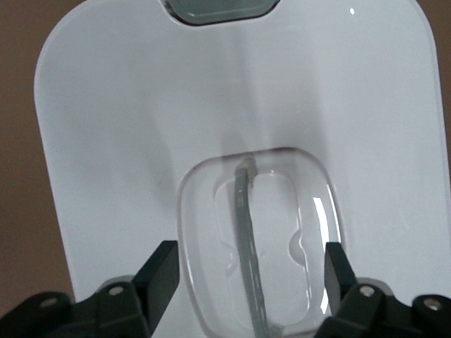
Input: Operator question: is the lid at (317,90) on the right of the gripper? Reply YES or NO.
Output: YES.
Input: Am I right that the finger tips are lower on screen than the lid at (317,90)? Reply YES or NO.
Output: YES.
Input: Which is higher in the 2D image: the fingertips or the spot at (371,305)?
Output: The fingertips.
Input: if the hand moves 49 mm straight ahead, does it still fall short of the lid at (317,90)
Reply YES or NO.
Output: NO.
